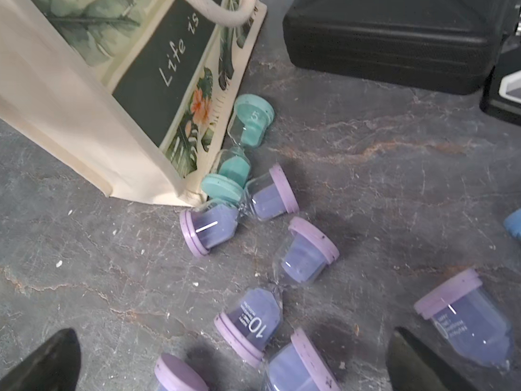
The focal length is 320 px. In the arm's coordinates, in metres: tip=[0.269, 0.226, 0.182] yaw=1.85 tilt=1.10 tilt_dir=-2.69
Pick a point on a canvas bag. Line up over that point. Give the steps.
Canvas bag: pixel (71, 40)
Where the gripper would land: (301, 383)
Offset right in the image ≈ -0.097 m
Offset up in the image ≈ 0.156 m
Image right, in the arm's axes = (cos(yaw), sin(yaw)) = (cos(1.85), sin(1.85)) = (-0.276, 0.961)
Image up, in the arm's axes = (-sin(yaw), cos(yaw)) = (-0.961, -0.276)
Move = offset right * image right + offset up * image up = -0.097 * (-0.276, 0.961) + 0.156 * (-0.961, -0.276) = (-0.123, -0.136) m
Target = tip + move = (0.269, 0.226) + (-0.123, -0.136) = (0.146, 0.090) m
Distance to move = sqrt((-0.123)^2 + (-0.136)^2) = 0.183 m
Lined up before the move (within 0.02 m)? 0.183 >= 0.02, so no
